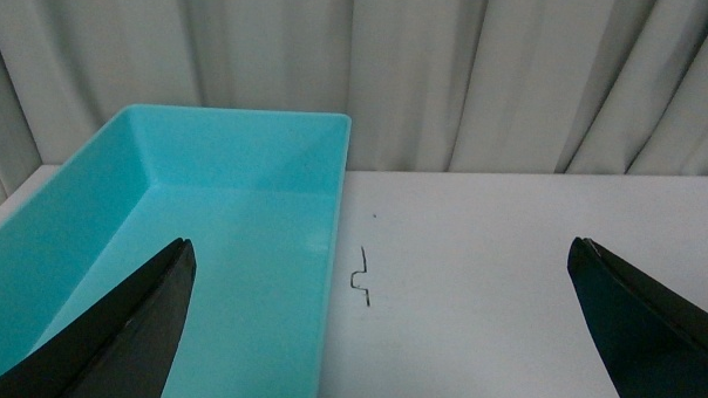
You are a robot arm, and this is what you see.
### What depth does the camera see the turquoise bin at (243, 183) at?
1) 14.2 in
2) 20.8 in
2

### Which way is the turquoise bin, left or right of the gripper jaws?
1) right
2) left
2

